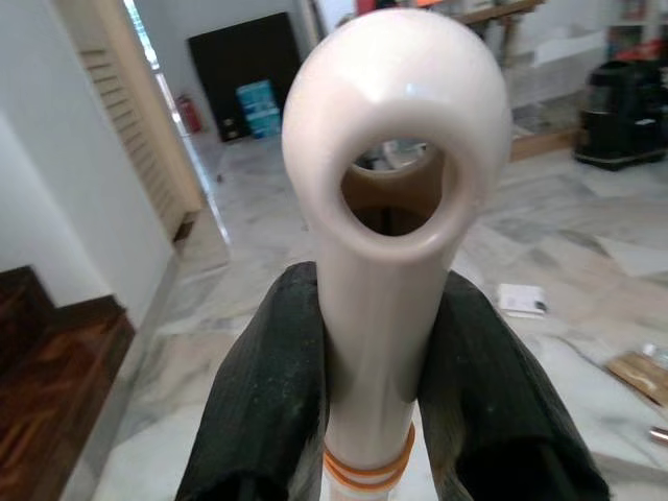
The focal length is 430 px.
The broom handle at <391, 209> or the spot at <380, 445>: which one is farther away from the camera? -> the spot at <380, 445>
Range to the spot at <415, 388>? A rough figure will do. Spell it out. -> nine centimetres
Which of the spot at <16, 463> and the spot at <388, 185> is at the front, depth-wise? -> the spot at <388, 185>
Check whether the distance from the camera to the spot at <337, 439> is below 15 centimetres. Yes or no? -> yes
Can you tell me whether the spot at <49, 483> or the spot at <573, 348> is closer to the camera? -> the spot at <49, 483>
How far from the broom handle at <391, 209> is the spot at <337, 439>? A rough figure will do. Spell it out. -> five centimetres
